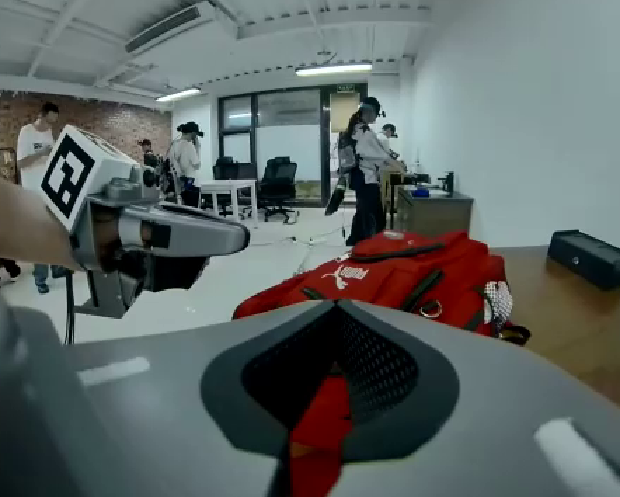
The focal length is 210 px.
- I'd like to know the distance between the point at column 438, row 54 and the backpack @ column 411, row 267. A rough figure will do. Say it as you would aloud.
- Two hundred fifty-three centimetres.
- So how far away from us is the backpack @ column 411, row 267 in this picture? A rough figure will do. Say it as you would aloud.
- Twenty-nine centimetres.
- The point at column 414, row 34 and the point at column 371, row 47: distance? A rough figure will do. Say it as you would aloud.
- Seventy-five centimetres.
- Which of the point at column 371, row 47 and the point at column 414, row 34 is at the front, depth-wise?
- The point at column 414, row 34.
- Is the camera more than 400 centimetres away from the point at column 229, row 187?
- No.
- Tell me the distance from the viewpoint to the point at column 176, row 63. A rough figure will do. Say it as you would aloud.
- Two hundred forty-six centimetres.
